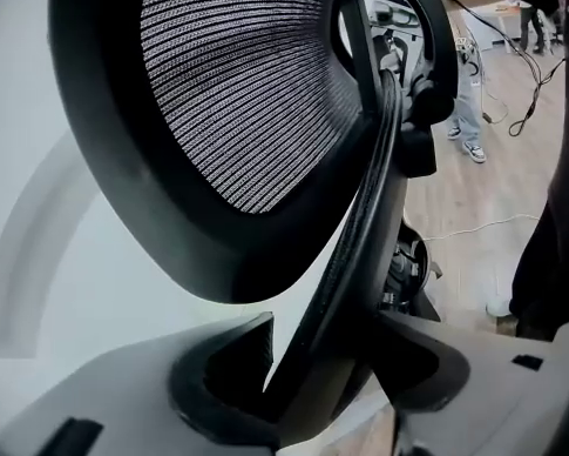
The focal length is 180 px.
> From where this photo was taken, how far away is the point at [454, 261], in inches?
27.9
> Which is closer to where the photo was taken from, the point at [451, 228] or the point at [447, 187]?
point at [451, 228]
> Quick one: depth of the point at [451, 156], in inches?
39.3
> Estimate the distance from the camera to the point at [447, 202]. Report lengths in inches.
34.7
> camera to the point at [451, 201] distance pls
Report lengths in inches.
34.1
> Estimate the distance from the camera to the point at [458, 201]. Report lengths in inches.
32.5
